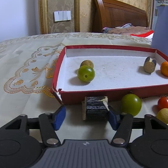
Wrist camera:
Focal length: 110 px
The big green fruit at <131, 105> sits 148 millimetres from the camera.
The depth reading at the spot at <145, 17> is 1921 millimetres.
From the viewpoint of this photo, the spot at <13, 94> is 193 millimetres away.
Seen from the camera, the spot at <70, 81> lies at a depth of 232 millimetres.
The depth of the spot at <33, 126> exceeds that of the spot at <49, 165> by 48 millimetres.
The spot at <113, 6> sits 1169 millimetres from the camera.
